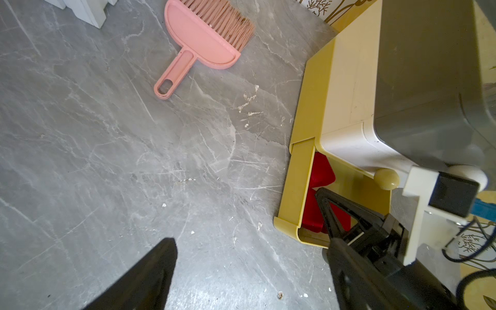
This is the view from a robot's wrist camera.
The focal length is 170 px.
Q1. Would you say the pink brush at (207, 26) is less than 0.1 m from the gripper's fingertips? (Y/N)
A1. N

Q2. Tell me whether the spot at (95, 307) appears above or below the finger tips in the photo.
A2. below

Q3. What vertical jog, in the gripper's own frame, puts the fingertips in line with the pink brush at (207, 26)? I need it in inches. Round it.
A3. up 5 in

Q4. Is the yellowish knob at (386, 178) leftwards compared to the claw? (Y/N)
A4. N

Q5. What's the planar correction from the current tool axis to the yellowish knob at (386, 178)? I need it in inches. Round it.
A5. right 7 in; down 2 in

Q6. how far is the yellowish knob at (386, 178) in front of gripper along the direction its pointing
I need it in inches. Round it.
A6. 5 in

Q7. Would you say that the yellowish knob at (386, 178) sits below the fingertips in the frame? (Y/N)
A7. N

